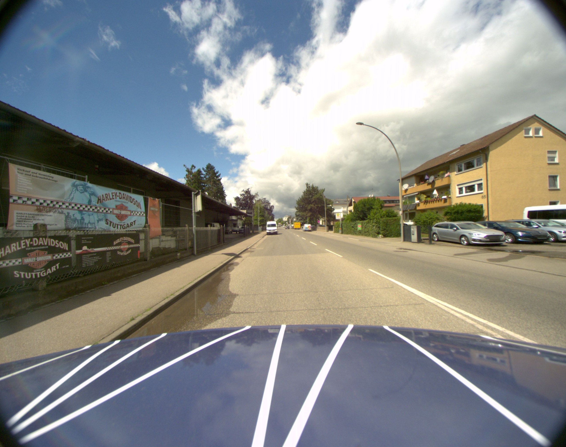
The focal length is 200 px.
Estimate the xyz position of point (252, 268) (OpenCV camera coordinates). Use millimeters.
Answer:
(-1308, 1776, 8347)

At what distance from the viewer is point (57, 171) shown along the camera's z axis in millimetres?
8865

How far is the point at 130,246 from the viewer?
6.00m

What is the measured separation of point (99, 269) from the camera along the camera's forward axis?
4937 mm

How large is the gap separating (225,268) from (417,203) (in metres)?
32.7

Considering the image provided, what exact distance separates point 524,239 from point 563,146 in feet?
65.5

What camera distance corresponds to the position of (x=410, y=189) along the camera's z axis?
32.5 meters

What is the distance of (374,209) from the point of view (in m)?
23.2

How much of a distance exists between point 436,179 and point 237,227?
33278 millimetres

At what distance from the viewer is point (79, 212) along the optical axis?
5576 mm

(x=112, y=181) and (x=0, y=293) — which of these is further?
(x=112, y=181)

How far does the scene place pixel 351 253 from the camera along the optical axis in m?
11.4

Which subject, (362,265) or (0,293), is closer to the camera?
(0,293)

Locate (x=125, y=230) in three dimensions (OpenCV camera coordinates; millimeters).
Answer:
(-5757, 182, 7214)

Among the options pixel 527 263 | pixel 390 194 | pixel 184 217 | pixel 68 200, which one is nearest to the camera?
pixel 68 200

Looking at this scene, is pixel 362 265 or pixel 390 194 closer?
pixel 362 265

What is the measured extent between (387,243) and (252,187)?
68225 mm

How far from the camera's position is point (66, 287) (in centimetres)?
482

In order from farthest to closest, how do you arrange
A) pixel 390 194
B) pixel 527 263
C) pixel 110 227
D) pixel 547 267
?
pixel 390 194 > pixel 527 263 > pixel 547 267 > pixel 110 227

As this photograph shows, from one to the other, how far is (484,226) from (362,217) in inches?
506

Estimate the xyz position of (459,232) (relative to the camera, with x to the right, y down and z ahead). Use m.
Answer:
(11.29, 0.43, 12.79)

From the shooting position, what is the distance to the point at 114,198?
6.75m

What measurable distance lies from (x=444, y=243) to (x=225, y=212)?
33.5 meters
